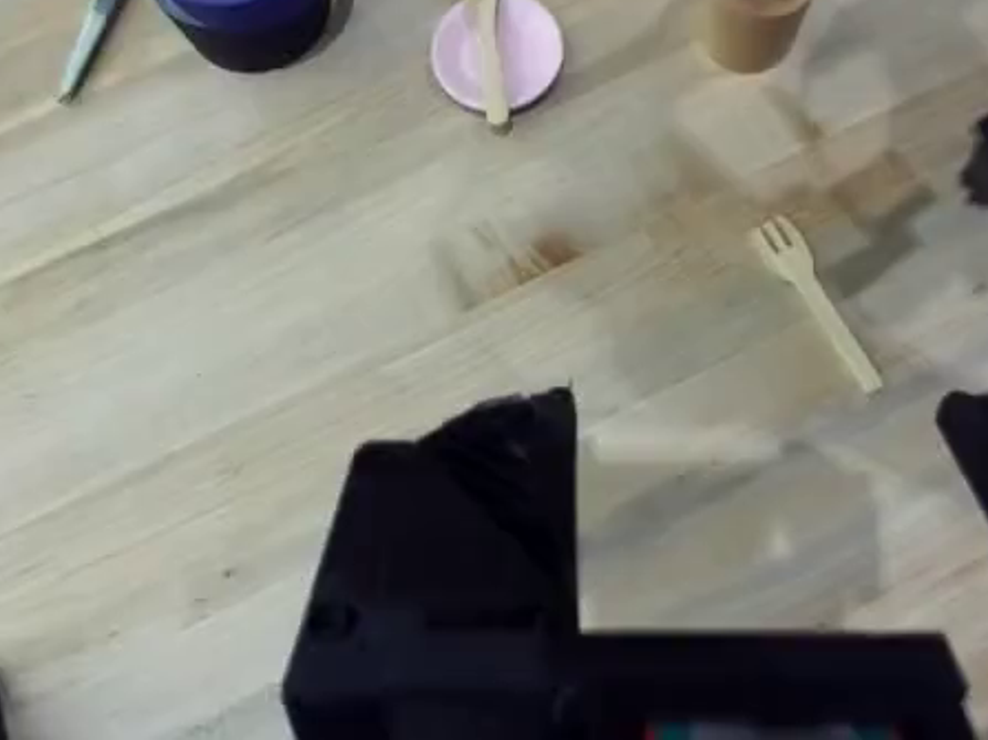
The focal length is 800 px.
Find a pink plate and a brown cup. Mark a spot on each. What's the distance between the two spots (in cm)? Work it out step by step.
Pink plate: at (522, 56), depth ≈ 48.6 cm
Brown cup: at (754, 1), depth ≈ 47.1 cm
Offset across the image ≈ 13.9 cm
Depth offset = 48.6 - 47.1 = 1.5 cm
Total distance = √(offset across the image² + depth offset²) = √(13.9² + 1.5²) = 14.0 cm
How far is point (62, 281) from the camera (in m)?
0.471
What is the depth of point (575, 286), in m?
0.465
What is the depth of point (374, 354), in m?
0.459
